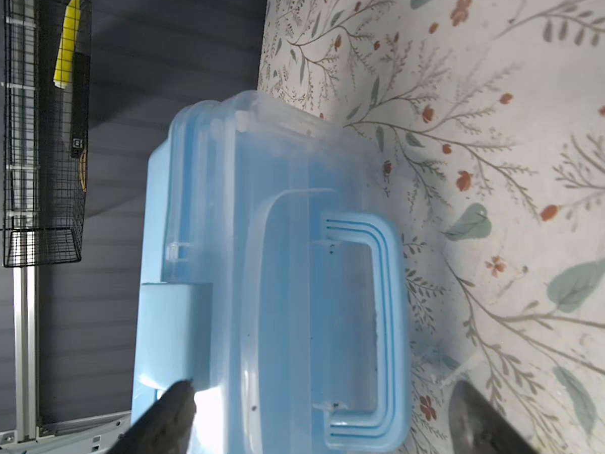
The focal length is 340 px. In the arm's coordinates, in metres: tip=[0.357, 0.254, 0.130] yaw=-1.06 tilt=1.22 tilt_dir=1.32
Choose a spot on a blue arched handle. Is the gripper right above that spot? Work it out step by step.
Blue arched handle: at (383, 331)
Where the gripper would land: (563, 361)
Offset right in the picture ≈ -0.057 m
Offset up in the picture ≈ 0.010 m
Picture right, in the arm's axes = (cos(yaw), sin(yaw)) = (cos(-1.06), sin(-1.06)) = (0.489, -0.872)
Picture up, in the arm's axes = (-sin(yaw), cos(yaw)) = (0.872, 0.489)
Move = offset right * picture right + offset up * picture up = -0.057 * (0.489, -0.872) + 0.010 * (0.872, 0.489) = (-0.019, 0.055) m
New position = tip + move = (0.357, 0.254) + (-0.019, 0.055) = (0.338, 0.309) m
Distance to move = sqrt((-0.019)^2 + 0.055^2) = 0.058 m
Lined up (within 0.02 m)? 0.058 >= 0.02, so no
